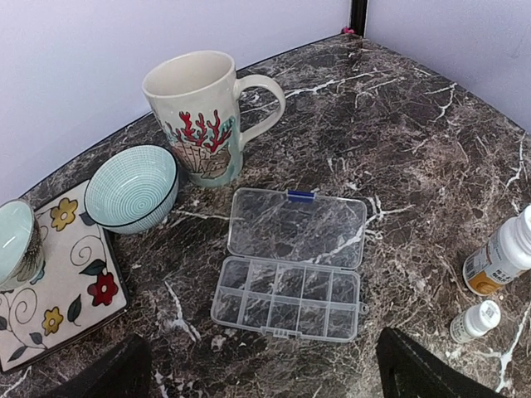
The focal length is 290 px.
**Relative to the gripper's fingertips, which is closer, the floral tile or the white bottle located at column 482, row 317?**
The white bottle.

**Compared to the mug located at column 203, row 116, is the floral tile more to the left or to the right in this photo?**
Left.

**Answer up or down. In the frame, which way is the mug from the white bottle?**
Up.

